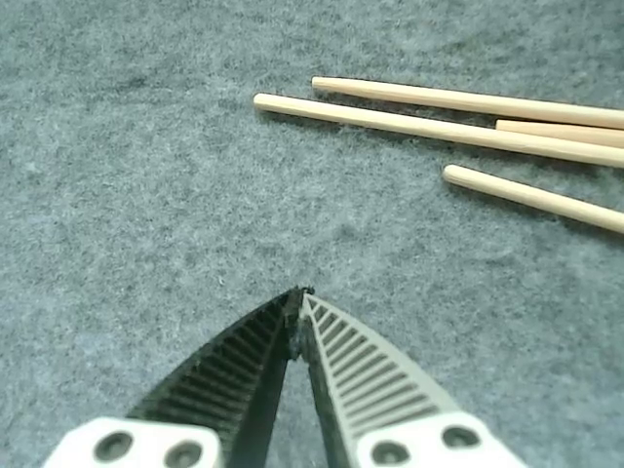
[INFO] range delta the spot at pixel column 148, row 337 minus the spot at pixel column 523, row 316: 3 centimeters
[INFO] nearer the camera, the spot at pixel column 326, row 344 or the spot at pixel column 368, row 209: the spot at pixel column 326, row 344
[INFO] depth of the spot at pixel column 463, row 292: 14 centimeters
[INFO] the spot at pixel column 143, row 299 z-depth: 17 centimeters
[INFO] estimated 3D distance, the spot at pixel column 523, row 316 to the spot at pixel column 143, row 299: 13 centimeters
[INFO] depth to the spot at pixel column 565, row 265: 13 centimeters
[INFO] the spot at pixel column 368, row 209 ↔ the spot at pixel column 326, row 344 distance: 6 centimeters
[INFO] the spot at pixel column 463, row 292–the spot at pixel column 148, row 337 distance: 11 centimeters
